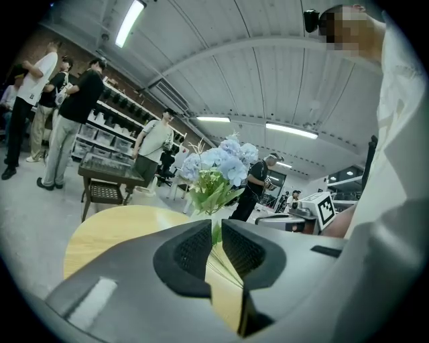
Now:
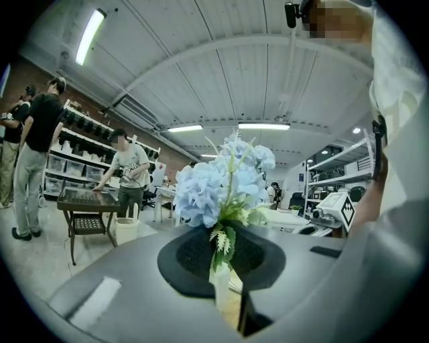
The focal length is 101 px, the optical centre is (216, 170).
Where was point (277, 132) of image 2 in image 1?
[304, 139]
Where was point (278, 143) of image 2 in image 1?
[303, 151]
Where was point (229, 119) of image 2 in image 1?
[258, 117]
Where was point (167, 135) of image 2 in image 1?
[195, 123]
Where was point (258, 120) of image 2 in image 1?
[287, 123]
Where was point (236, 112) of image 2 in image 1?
[266, 111]
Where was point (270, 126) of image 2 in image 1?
[298, 131]
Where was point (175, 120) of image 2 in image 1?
[205, 110]
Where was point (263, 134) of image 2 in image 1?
[289, 138]
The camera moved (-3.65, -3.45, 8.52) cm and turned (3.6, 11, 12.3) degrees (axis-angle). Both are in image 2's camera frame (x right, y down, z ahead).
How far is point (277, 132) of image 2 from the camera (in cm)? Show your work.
Match in image 1: (304, 139)
Lens distortion: too large to triangulate
Depth ≈ 270.2 cm
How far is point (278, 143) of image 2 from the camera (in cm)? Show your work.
Match in image 1: (303, 151)
Lens distortion: too large to triangulate
Depth ≈ 328.5 cm
